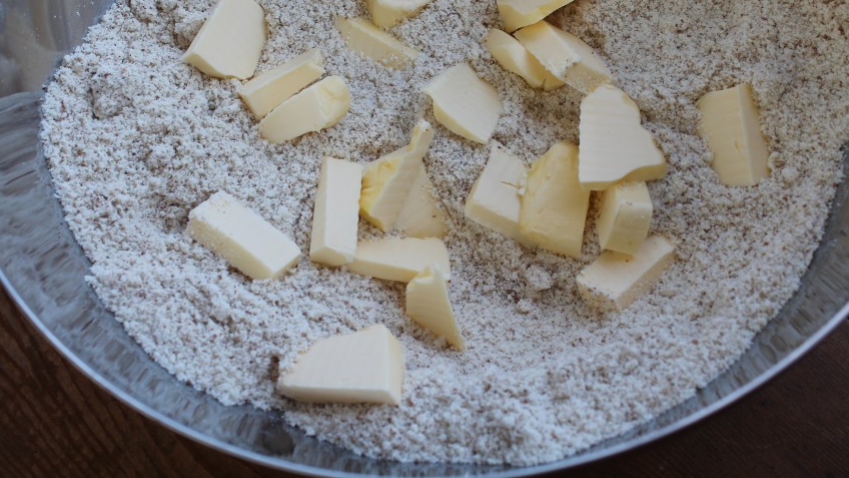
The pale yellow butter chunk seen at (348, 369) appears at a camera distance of 0.34 m.
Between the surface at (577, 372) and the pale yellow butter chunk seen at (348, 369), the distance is 0.06 m.
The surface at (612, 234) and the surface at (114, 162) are 0.16 m apart.
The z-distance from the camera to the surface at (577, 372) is 0.34 m.
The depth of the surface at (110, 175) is 0.38 m.
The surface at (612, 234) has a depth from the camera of 0.37 m.
